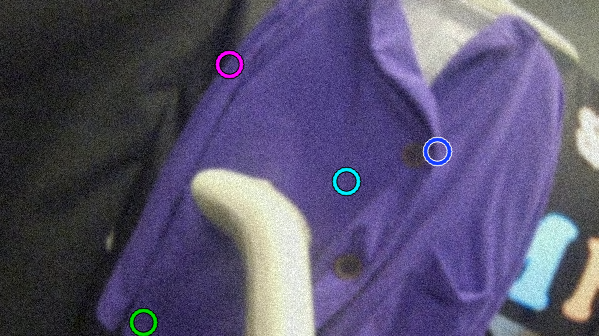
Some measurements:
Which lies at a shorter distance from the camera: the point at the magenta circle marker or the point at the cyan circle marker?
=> the point at the cyan circle marker
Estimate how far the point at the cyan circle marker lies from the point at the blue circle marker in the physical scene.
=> ~8.5 centimeters
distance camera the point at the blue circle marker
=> ~25.5 centimeters
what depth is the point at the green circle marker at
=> ~27.7 centimeters
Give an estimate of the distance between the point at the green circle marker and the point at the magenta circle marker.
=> ~33.2 centimeters
